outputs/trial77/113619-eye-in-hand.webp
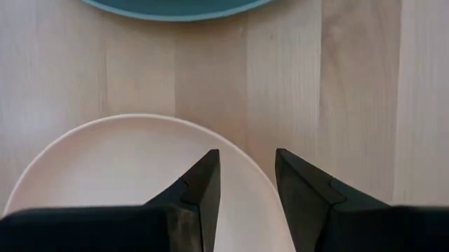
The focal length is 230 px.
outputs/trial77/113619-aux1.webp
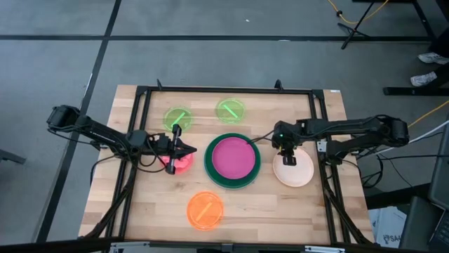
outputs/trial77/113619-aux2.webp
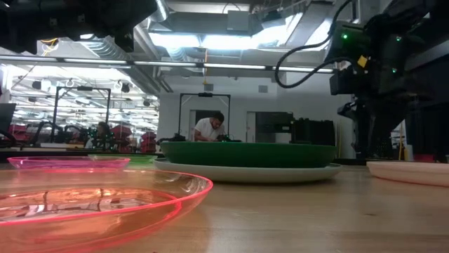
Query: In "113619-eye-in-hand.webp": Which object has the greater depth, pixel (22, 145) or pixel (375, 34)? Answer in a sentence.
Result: Of pixel (22, 145) and pixel (375, 34), the one sitting further away is pixel (22, 145).
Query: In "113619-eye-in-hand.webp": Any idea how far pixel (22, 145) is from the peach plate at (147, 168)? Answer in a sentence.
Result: A straight line from pixel (22, 145) to the peach plate at (147, 168) would be 93 mm long.
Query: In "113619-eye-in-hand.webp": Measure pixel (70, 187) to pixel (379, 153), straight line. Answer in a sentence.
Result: Measured in 3D, the distance from pixel (70, 187) to pixel (379, 153) is 206 mm.
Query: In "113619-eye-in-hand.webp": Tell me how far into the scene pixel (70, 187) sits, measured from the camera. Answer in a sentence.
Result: The scene depth at pixel (70, 187) is 158 mm.
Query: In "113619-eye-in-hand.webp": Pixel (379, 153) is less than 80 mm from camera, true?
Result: no
